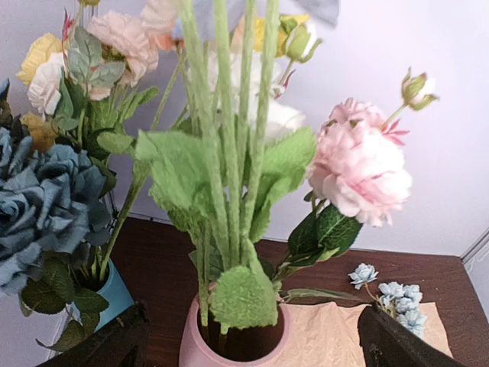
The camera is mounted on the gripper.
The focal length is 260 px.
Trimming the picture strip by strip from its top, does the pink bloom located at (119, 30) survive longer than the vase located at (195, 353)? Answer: no
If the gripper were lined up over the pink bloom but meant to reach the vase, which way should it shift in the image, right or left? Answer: right
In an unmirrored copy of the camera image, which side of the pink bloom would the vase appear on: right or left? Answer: right
